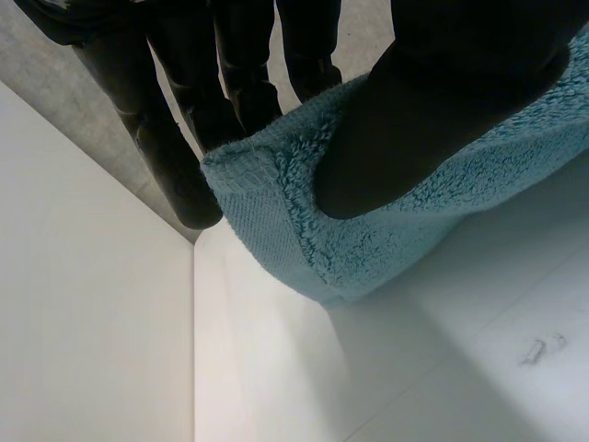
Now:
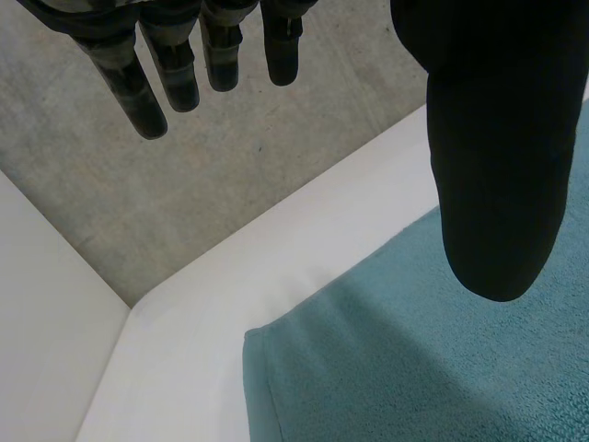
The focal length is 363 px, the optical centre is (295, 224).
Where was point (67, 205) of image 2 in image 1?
[121, 156]
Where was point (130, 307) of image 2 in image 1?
[192, 243]
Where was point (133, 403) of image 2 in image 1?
[237, 308]
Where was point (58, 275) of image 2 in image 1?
[132, 219]
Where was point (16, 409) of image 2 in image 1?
[146, 321]
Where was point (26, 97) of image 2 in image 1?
[65, 53]
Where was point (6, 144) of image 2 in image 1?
[56, 103]
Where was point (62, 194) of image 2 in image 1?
[114, 146]
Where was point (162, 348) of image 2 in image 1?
[244, 266]
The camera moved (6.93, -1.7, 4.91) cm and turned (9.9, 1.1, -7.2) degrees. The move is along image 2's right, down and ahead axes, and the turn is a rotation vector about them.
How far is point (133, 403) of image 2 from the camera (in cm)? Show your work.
Same point in image 1: (237, 308)
Lens distortion: small
Without the rotation = (237, 308) rotated by (-9.9, -1.1, 7.2) degrees = (212, 369)
Shift in x = 212 - 133 = 79 px
Pixels from centre = 212 - 295 = -83 px
Depth = (focal length · move right - pixels from centre · move ahead) / shift = (363 · 6.93 - (-83) · 4.91) / 79 = (2515.59 - (-407.53)) / 79 = 2923.12 / 79 = 37.0 cm
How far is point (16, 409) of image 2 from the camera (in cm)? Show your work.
Same point in image 1: (146, 321)
Lens distortion: small
Without the rotation = (146, 321) rotated by (-9.9, -1.1, 7.2) degrees = (113, 371)
Shift in x = 113 - 16 = 97 px
Pixels from centre = 113 - 295 = -182 px
Depth = (focal length · move right - pixels from centre · move ahead) / shift = (363 · 6.93 - (-182) · 4.91) / 97 = (2515.59 - (-893.62)) / 97 = 3409.21 / 97 = 35.1 cm
